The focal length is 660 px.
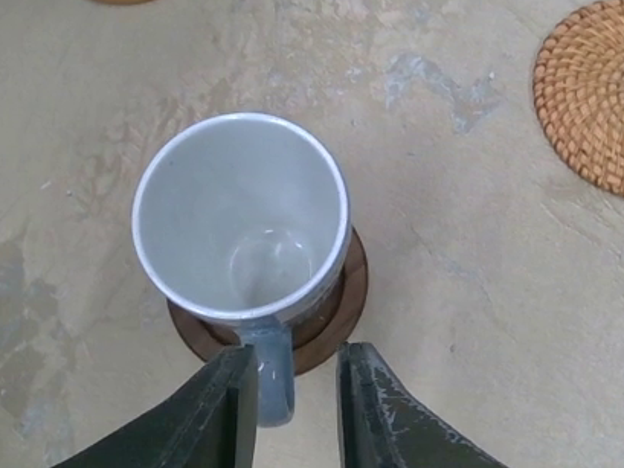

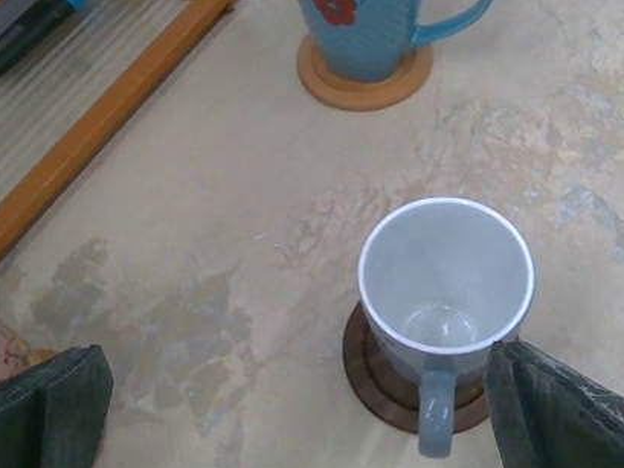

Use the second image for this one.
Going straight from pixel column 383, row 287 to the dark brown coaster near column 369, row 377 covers 0.067 meters.
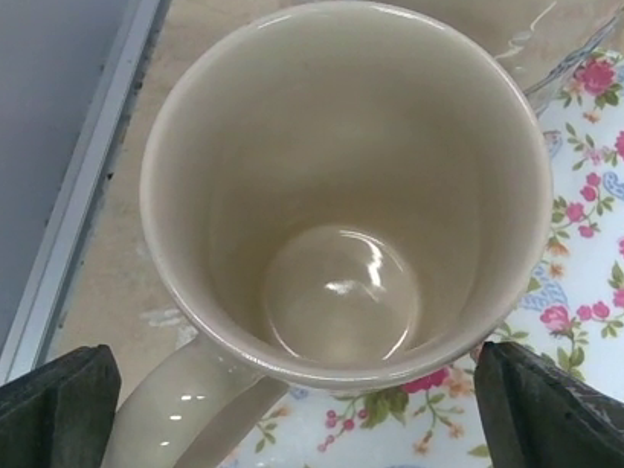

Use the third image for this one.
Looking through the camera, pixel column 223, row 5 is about 0.328 meters away.
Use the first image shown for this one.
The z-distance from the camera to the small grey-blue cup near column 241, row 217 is 0.267 meters.
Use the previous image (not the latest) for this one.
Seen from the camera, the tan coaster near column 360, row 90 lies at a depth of 0.423 meters.
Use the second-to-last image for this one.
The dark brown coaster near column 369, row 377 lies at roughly 0.328 meters from the camera.
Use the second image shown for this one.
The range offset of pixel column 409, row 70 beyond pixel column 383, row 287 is 0.145 meters.
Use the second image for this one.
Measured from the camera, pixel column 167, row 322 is 0.366 meters away.
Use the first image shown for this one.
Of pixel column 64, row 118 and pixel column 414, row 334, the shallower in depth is pixel column 414, row 334.
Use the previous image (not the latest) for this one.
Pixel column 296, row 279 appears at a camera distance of 0.369 meters.
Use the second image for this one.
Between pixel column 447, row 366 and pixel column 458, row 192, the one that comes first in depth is pixel column 447, row 366.
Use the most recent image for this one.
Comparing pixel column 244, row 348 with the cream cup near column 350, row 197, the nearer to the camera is pixel column 244, row 348.
